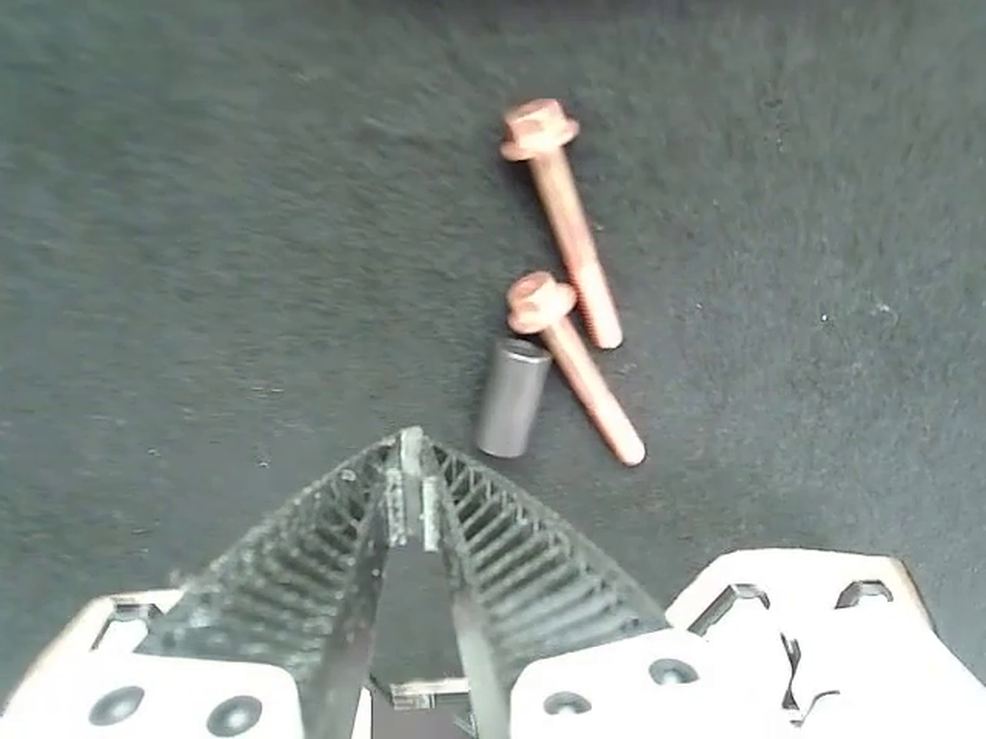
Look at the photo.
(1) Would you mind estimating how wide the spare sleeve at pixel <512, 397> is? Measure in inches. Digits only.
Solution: 0.7
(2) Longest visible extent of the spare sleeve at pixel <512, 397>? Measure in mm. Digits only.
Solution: 38
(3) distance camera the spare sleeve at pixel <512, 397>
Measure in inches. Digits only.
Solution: 8.3
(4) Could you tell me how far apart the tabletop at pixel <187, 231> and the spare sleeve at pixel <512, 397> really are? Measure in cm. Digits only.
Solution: 10.2
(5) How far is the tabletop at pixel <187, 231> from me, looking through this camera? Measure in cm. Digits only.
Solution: 19.0
